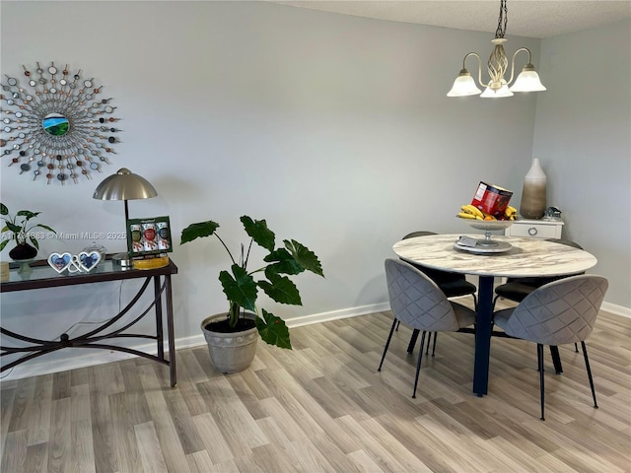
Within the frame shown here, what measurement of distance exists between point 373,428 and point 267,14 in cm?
269

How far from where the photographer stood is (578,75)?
410cm

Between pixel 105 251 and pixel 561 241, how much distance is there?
3.01m

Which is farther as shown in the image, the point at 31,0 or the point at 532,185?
the point at 532,185

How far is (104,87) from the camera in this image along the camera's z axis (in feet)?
9.23

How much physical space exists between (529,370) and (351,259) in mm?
1528

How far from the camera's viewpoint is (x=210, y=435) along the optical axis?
90.3 inches

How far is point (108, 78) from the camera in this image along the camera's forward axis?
111 inches

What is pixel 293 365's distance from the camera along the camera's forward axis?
3033 mm

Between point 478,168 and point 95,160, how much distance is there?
3.19 metres

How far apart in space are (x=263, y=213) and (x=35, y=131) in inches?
58.7

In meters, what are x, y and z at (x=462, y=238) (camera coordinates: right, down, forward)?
(0.94, 0.02, 3.01)

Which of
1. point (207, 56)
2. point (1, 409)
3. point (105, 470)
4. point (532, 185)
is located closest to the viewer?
point (105, 470)

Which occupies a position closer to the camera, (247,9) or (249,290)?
(249,290)

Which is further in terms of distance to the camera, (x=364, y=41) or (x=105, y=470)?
(x=364, y=41)

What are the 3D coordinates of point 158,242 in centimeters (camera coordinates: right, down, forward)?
(-90, 4, 271)

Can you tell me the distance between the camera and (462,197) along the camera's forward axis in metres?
4.28

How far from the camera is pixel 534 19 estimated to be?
3.67m

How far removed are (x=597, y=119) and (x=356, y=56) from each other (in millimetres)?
2166

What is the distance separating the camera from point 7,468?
6.70 feet

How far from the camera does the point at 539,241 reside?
3230 millimetres

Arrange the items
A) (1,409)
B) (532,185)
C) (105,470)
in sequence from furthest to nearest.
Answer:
(532,185), (1,409), (105,470)

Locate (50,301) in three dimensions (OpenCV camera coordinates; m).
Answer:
(-1.61, 0.39, 2.86)
